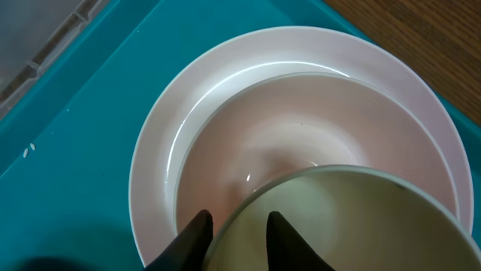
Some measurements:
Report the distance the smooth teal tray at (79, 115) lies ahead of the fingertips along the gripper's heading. roughly 8.3 cm
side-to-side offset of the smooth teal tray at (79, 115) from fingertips left 10.9 cm
